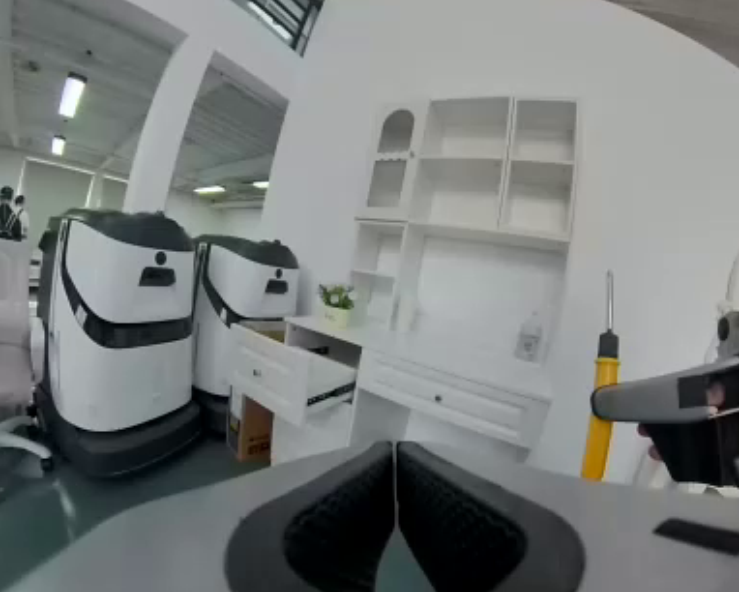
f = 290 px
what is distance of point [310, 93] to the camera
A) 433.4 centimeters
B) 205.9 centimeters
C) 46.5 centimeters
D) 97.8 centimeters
B
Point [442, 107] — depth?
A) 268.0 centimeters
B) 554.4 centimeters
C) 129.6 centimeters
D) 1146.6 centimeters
C
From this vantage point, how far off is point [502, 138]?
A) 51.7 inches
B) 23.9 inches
A
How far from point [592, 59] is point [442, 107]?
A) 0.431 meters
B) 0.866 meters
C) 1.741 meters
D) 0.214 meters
B
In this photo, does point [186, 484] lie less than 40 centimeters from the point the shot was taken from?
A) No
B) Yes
A
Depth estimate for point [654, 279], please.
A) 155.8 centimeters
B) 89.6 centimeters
B
